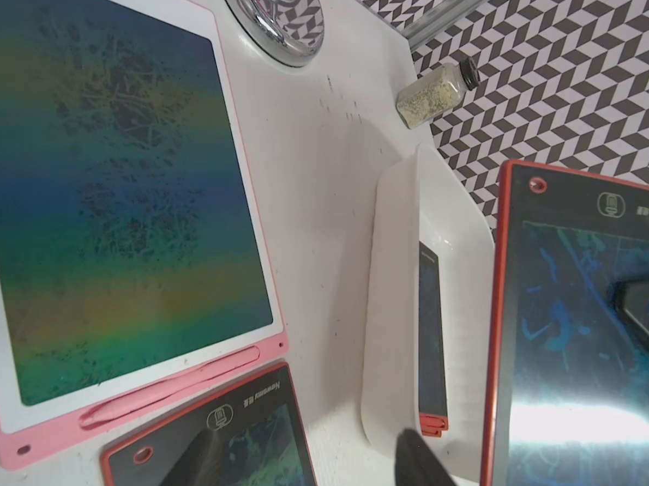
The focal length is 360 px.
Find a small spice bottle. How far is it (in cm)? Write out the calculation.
Position in the image: (432, 95)
Edges: (429, 73), (448, 110)
Size in the image = sqrt((448 - 429)^2 + (110 - 73)^2) = 42 px
Real size ≈ 6.2 cm
Depth = focal length * real size / size in the image = 360 * 6.2 / 42 = 53.1 cm
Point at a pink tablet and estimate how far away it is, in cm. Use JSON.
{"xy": [115, 249], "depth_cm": 22.4}
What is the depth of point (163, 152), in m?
0.263
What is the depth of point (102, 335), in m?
0.208
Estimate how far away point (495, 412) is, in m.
0.177
